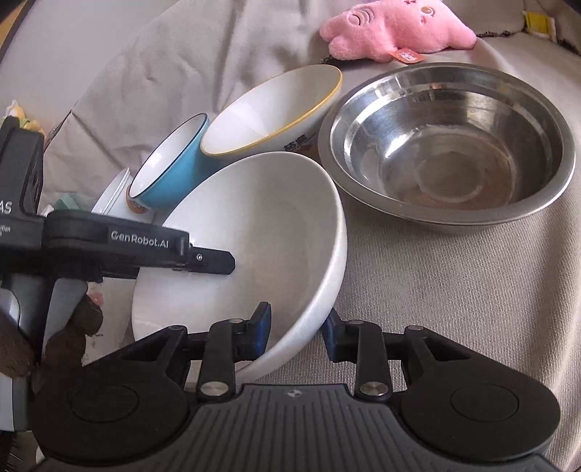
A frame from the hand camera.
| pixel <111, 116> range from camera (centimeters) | 45 |
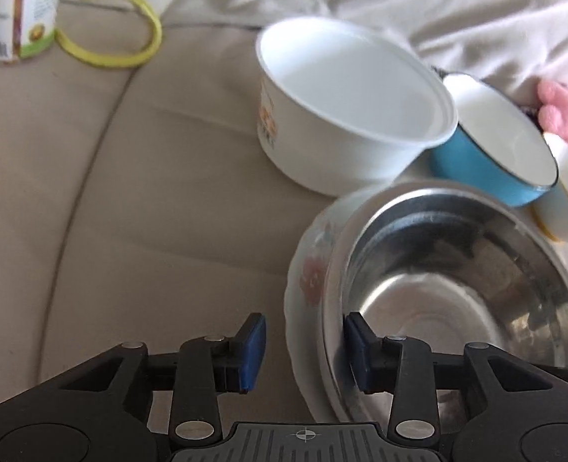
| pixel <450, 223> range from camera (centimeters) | 18 |
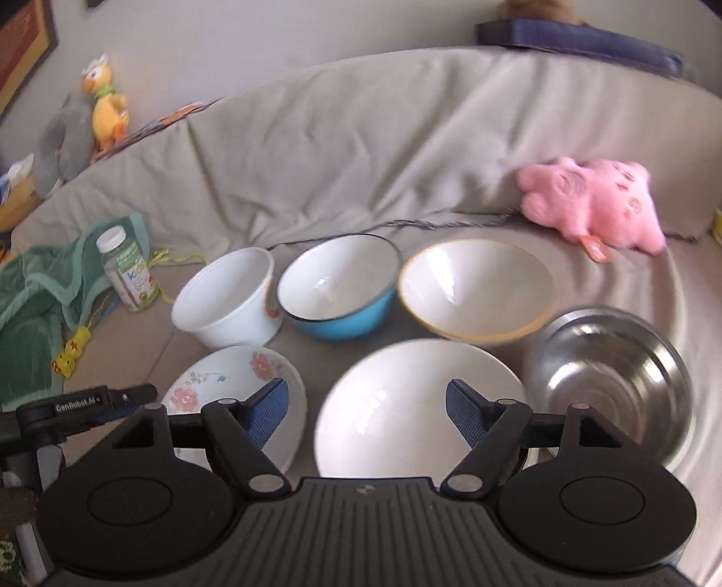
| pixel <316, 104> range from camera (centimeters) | 46 |
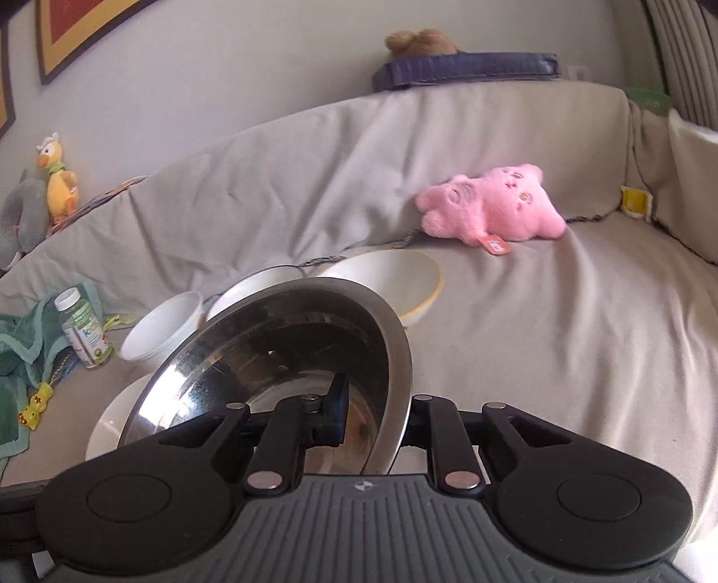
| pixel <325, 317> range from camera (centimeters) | 16 |
